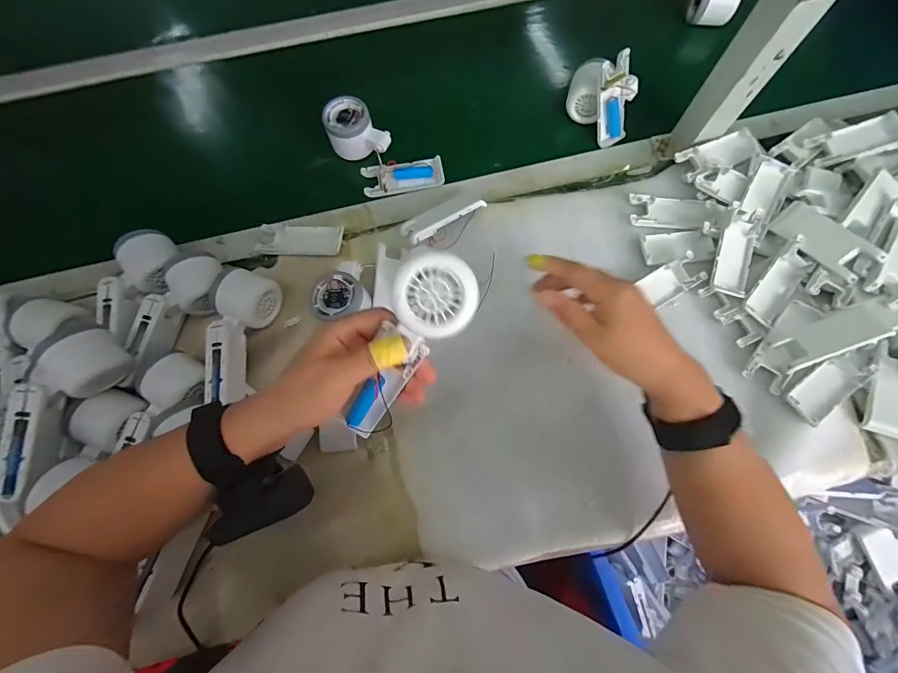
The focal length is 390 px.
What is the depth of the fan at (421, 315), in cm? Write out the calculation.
Endpoints: (435, 249), (367, 438)
True span ≈ 14.8 cm
Apparent span = sqrt((435 - 367)^2 + (438 - 249)^2) = 201 px
Depth = focal length * true span / apparent span = 390 * 14.8 / 201 = 28.7 cm
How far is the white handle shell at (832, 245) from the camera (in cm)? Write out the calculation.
Endpoints: (786, 207), (874, 261)
True span ≈ 11.3 cm
Apparent span = sqrt((874 - 786)^2 + (261 - 207)^2) = 103 px
Depth = focal length * true span / apparent span = 390 * 11.3 / 103 = 42.8 cm
